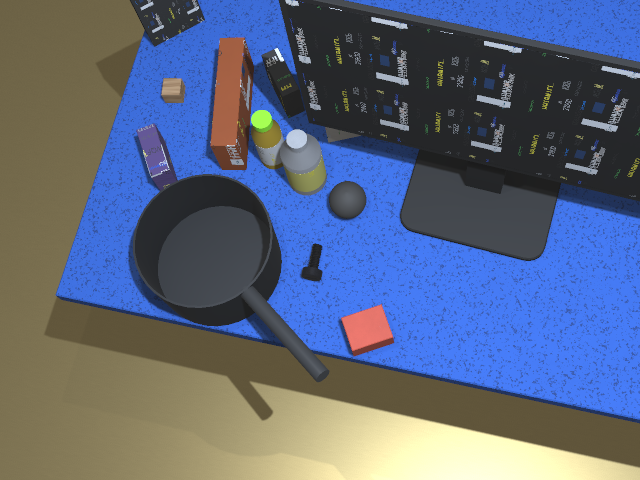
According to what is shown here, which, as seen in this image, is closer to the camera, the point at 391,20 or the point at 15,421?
the point at 391,20

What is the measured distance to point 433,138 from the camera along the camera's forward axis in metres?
1.241

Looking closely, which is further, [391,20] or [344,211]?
[344,211]

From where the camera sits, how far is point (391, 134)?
126.9 centimetres

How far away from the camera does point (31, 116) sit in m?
2.553

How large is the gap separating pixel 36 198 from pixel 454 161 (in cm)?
144.6

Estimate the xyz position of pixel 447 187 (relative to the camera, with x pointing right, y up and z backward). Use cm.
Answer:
(19.4, 8.0, -138.4)

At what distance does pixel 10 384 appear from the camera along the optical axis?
2299 millimetres

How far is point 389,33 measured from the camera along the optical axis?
1.025 m

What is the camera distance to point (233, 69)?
1.397 m

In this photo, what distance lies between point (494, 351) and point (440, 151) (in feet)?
0.972

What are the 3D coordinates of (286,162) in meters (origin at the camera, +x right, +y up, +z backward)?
(-0.049, 0.113, -1.324)

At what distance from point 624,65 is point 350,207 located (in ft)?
1.653

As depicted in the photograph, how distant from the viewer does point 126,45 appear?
8.530 feet

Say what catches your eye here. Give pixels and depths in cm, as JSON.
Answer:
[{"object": "block", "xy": [173, 90], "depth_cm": 146.5}, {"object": "bottle", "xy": [267, 139], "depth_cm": 134.2}]

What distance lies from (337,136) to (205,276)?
0.299 metres

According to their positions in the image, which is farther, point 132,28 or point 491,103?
point 132,28

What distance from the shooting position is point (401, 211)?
1.379 meters
